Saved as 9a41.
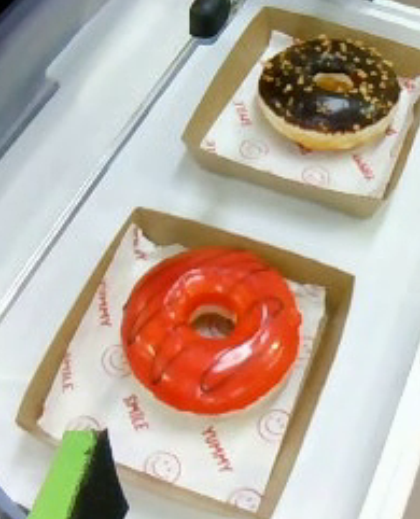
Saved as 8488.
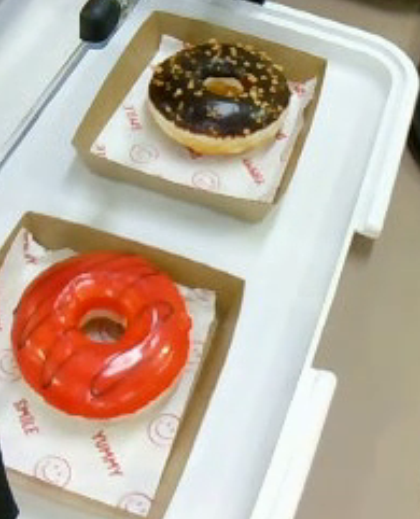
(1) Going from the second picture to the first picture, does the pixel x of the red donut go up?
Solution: Yes
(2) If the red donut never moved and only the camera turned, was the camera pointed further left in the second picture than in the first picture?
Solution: No
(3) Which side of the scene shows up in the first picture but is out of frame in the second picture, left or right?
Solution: Left
